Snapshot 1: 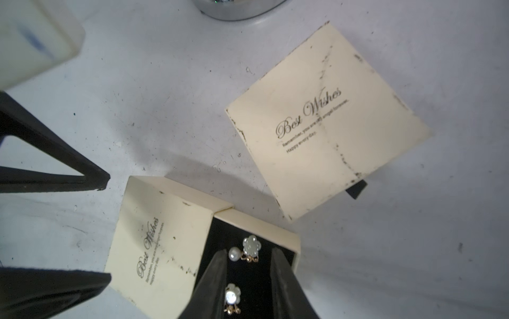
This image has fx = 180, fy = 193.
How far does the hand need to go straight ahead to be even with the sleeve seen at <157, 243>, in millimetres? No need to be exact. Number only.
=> 23
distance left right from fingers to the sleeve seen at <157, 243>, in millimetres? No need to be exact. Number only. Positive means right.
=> -63
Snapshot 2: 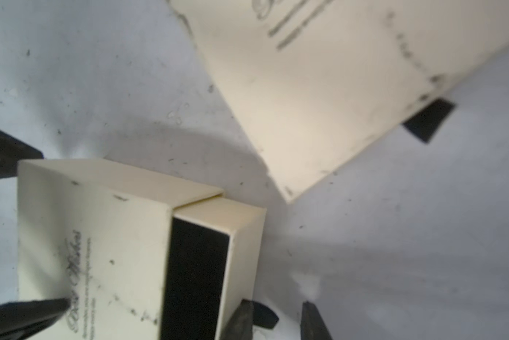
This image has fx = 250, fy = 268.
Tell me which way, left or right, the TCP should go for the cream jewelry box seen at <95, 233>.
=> left
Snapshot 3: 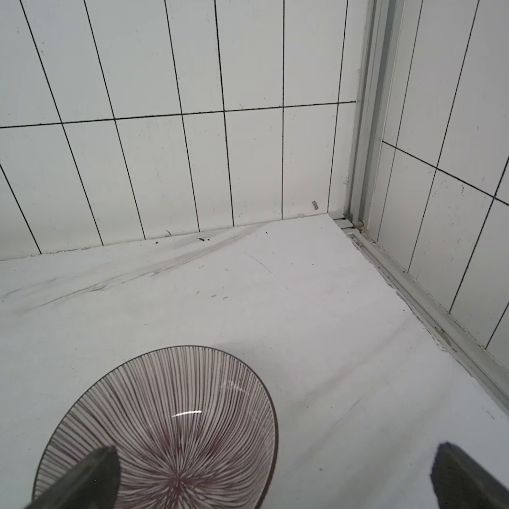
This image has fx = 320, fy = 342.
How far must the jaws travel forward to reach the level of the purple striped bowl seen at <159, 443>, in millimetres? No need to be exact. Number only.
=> 75
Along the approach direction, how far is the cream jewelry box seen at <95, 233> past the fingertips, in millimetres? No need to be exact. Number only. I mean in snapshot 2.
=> 10
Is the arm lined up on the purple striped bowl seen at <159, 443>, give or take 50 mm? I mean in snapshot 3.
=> nope
